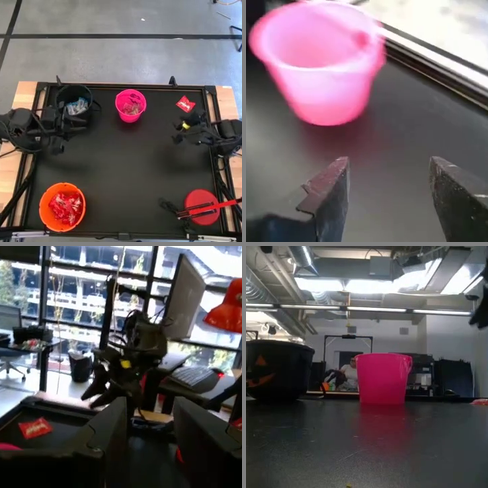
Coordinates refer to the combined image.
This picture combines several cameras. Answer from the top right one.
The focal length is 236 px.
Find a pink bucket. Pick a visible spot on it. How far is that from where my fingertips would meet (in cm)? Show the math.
Where the fingertips would meet: pixel (390, 169), depth ≈ 10.9 cm
Pink bucket: pixel (319, 61), depth ≈ 36.6 cm
Ahead = object depth − fingertip depth = 36.6 − 10.9 = 25.7 cm
Right of the fingertips ≈ -8.5 cm
Down from the fingertips ≈ -12.4 cm
Total distance = √(ahead² + right² + down²) = √(25.7² + (-8.5)² + (-12.4)²) = 29.8 cm
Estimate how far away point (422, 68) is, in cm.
43.7
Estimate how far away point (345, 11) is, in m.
0.339
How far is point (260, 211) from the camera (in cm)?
27.4
